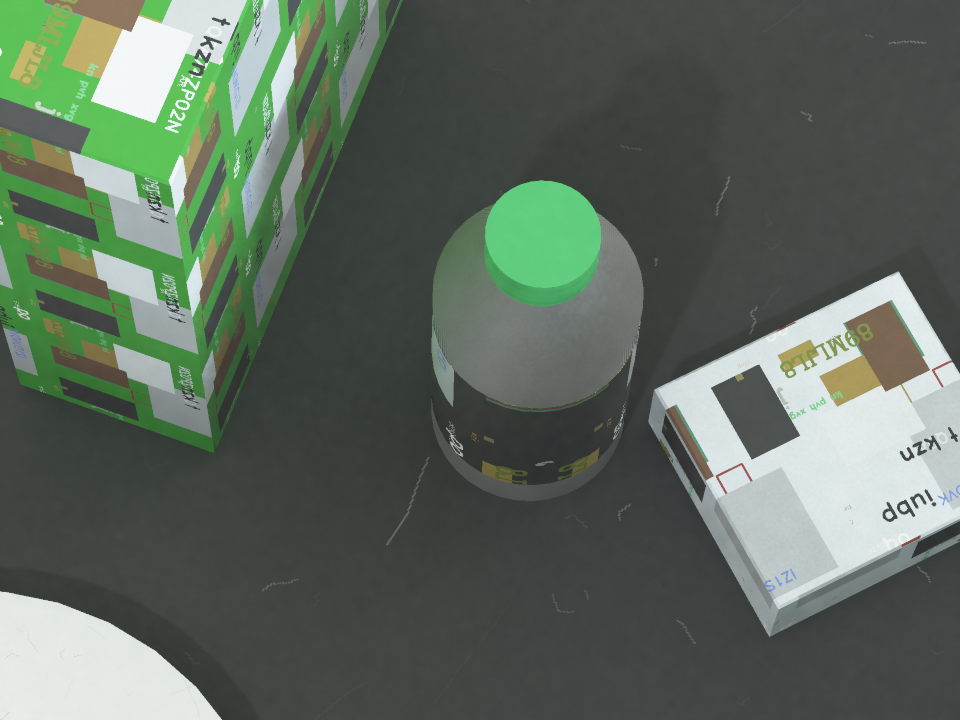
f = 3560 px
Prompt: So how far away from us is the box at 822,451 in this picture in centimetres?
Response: 101.2 centimetres

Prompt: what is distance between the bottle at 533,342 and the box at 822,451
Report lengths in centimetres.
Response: 11.5 centimetres

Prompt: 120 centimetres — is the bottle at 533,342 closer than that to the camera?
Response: Yes

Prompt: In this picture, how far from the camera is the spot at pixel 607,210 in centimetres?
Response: 106.9 centimetres

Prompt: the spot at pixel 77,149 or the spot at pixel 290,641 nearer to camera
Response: The spot at pixel 77,149

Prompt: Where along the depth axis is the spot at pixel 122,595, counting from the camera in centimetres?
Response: 102.5 centimetres

